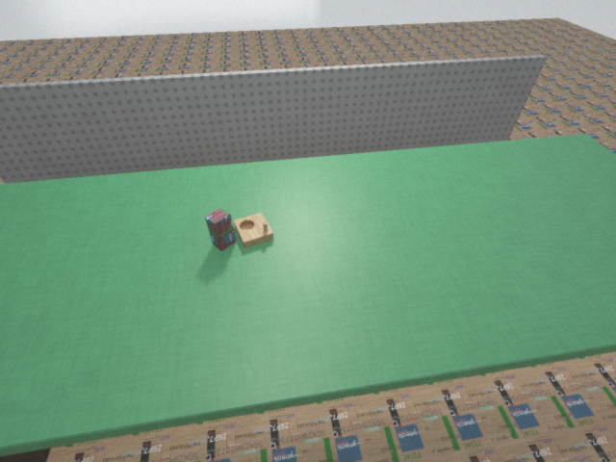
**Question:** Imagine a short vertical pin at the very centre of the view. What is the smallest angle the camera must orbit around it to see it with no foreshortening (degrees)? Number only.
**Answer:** 45

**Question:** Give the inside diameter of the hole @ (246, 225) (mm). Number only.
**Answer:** 29

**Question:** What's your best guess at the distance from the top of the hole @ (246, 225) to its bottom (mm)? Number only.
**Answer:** 13

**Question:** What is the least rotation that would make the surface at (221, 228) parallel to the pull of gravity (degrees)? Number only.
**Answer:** 1

